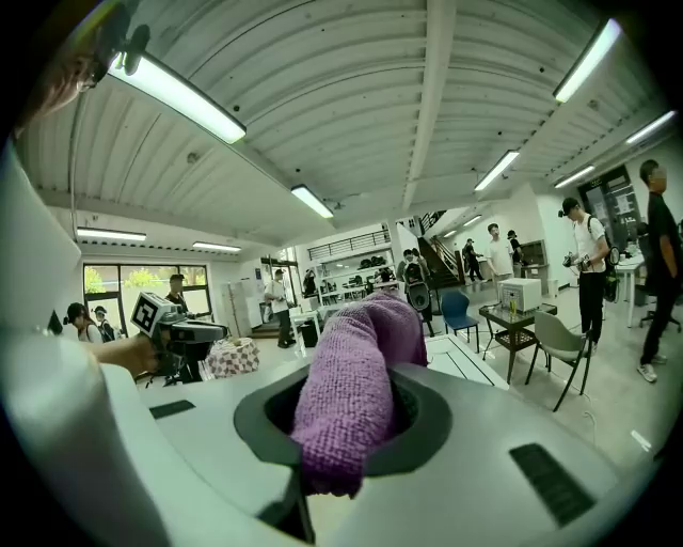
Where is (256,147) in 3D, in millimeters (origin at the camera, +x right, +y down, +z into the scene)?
(-1032, -1569, 1511)

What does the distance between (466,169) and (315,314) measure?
4.464m

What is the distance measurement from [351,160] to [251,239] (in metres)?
3.314

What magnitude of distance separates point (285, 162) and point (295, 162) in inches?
5.39

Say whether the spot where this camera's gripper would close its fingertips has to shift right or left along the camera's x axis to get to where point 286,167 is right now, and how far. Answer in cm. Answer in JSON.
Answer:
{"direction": "left", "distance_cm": 80.3}

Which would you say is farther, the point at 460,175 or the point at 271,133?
the point at 460,175

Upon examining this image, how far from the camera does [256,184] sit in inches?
86.33

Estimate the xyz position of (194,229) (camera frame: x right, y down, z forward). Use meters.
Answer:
(-3.026, -0.995, 2.567)

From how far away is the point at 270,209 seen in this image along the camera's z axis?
3116mm

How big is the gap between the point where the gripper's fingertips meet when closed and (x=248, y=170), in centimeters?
267.6

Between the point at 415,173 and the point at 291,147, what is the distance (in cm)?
207.6

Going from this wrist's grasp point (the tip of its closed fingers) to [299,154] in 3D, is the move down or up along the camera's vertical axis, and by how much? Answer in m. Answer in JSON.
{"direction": "up", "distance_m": 1.715}

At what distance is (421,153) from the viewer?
6.163 feet

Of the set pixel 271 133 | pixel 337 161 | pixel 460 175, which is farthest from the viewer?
pixel 460 175

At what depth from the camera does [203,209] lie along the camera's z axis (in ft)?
7.608

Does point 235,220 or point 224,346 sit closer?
point 224,346

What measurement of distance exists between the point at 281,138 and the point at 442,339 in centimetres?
253.6

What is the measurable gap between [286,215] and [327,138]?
2.189m

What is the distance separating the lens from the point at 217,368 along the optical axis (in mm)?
1613

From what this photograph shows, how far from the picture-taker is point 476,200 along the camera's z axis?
364.4 centimetres

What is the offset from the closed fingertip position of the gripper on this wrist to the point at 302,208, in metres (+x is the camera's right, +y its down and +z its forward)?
(-0.868, -1.577, 3.268)

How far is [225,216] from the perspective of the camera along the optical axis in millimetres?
2798

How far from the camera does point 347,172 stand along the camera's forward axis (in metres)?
2.448

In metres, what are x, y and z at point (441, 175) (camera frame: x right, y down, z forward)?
(2.049, -2.100, 2.701)

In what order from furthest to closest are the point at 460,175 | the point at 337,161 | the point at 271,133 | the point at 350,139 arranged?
the point at 460,175 > the point at 337,161 > the point at 350,139 > the point at 271,133

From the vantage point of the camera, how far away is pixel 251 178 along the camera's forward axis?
203.1 centimetres

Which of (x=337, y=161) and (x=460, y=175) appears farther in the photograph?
(x=460, y=175)
